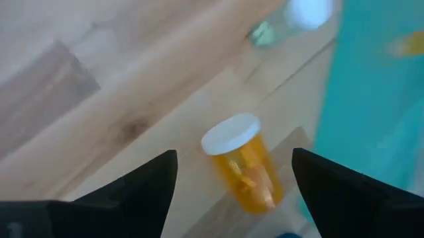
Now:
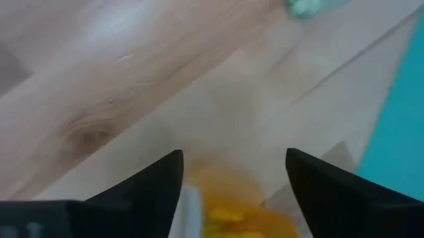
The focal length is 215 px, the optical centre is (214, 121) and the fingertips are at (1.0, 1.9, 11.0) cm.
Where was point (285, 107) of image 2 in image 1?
[257, 104]
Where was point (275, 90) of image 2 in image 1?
[250, 93]
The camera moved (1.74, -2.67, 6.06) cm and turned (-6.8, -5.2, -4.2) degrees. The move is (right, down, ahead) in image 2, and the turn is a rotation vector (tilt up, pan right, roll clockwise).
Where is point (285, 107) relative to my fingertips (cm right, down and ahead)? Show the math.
Match in image 1: (257, 104)
Lens distortion: small
Without the rotation = (257, 104) rotated by (6.8, 5.2, 4.2) degrees = (281, 81)
Disparity in y = 81 - 107 = -26 px
Pixels from centre = 81 - 121 = -40 px
Depth = (focal length * move down - pixels from centre * move ahead) / disparity = (215 * (-2.67) - (-40) * 6.06) / (-26) = (-574.05 - (-242.4)) / (-26) = -331.65 / (-26) = 12.8 cm
Right of the camera = (x - centre x) * depth / focal length = (285 - 214) * 12.8 / 215 = 4.2 cm
Down from the camera = (y - centre y) * depth / focal length = (107 - 121) * 12.8 / 215 = -0.8 cm
Offset = (right, down, depth) - fingertips = (4.2, -0.8, 12.8) - (1.0, 1.9, 11.0) = (3.2, -2.7, 1.8) cm
Would closing now pinch that exact spot? no
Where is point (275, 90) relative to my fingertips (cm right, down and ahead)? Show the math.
Match in image 1: (250, 93)
Lens distortion: small
Without the rotation = (250, 93) rotated by (6.8, 5.2, 4.2) degrees = (275, 69)
Disparity in y = 69 - 90 = -21 px
Pixels from centre = 69 - 121 = -52 px
Depth = (focal length * move down - pixels from centre * move ahead) / disparity = (215 * (-2.67) - (-52) * 6.06) / (-21) = (-574.05 - (-315.12)) / (-21) = -258.93 / (-21) = 12.3 cm
Right of the camera = (x - centre x) * depth / focal length = (275 - 214) * 12.3 / 215 = 3.5 cm
Down from the camera = (y - centre y) * depth / focal length = (90 - 121) * 12.3 / 215 = -1.8 cm
Offset = (right, down, depth) - fingertips = (3.5, -1.8, 12.3) - (1.0, 1.9, 11.0) = (2.5, -3.7, 1.3) cm
Would closing now pinch that exact spot? no
